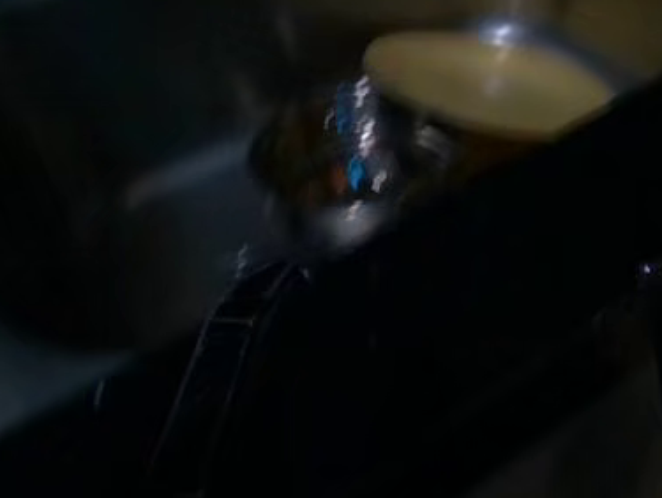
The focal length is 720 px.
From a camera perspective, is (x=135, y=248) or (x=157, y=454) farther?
(x=135, y=248)

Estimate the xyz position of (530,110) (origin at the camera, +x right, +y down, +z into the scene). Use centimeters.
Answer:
(17.2, -12.2, 60.2)

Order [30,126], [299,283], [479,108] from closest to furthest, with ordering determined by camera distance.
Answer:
[299,283] < [30,126] < [479,108]

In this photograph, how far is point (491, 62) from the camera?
0.638 metres

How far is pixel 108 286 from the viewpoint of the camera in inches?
20.69

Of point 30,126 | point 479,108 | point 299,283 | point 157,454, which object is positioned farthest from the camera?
point 479,108

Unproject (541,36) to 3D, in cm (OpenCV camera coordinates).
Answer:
(19.1, -19.6, 62.7)

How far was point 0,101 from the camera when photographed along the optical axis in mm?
467

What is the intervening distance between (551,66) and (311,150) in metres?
0.234

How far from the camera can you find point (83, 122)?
0.525 metres

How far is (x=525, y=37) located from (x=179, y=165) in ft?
1.073

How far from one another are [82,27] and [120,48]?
3.0 centimetres

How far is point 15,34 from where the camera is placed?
48.0cm

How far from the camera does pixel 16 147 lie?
47.6 centimetres

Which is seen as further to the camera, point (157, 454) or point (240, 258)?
point (240, 258)

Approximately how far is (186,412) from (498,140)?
471 millimetres

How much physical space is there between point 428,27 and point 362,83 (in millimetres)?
124

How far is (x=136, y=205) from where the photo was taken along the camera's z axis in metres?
0.572

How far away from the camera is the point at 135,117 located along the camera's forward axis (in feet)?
1.816

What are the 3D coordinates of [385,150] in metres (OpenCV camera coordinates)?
(0.044, -0.080, 0.577)

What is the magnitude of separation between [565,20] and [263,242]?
33.3 centimetres

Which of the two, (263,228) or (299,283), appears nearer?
(299,283)

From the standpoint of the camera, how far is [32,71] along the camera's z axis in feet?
1.600
